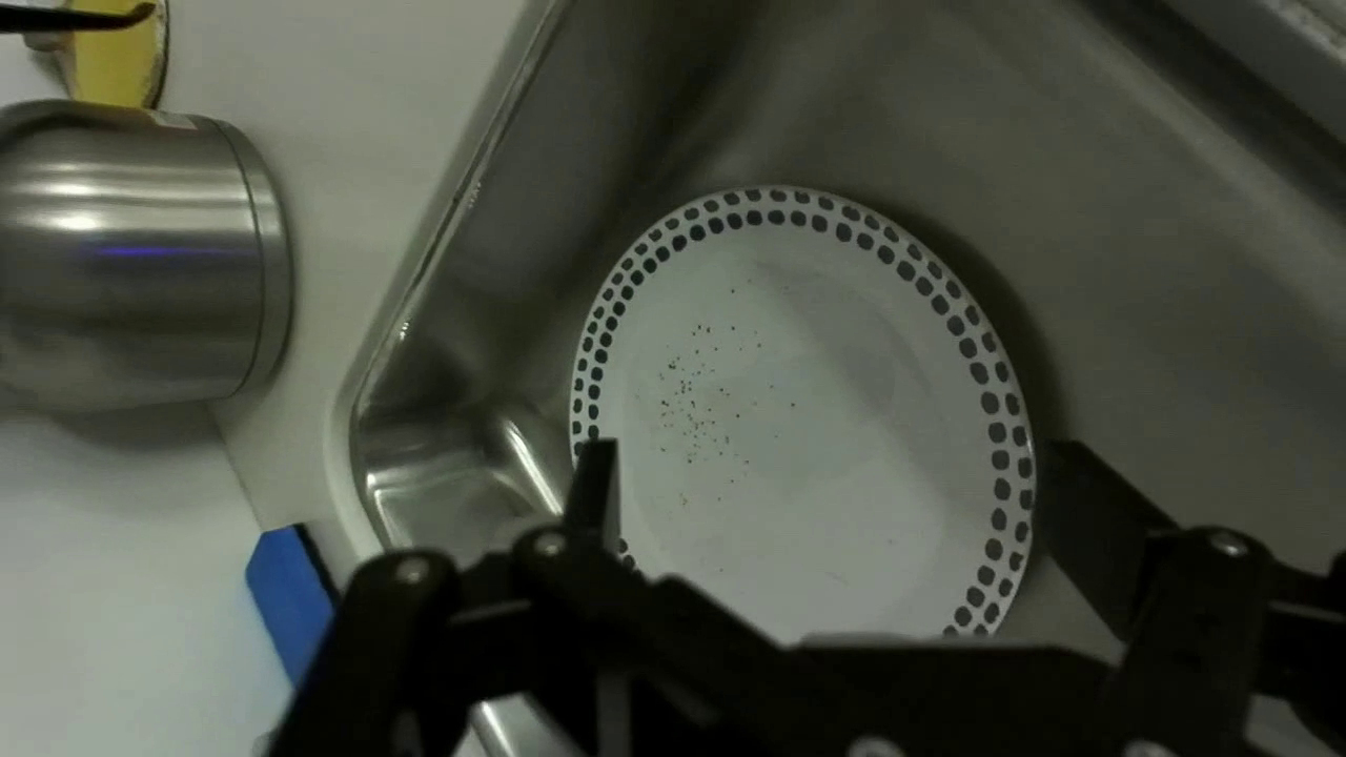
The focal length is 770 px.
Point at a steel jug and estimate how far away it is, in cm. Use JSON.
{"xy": [137, 258], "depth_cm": 37.3}
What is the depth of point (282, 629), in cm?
43.9
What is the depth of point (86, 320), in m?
0.366
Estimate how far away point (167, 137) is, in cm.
40.7
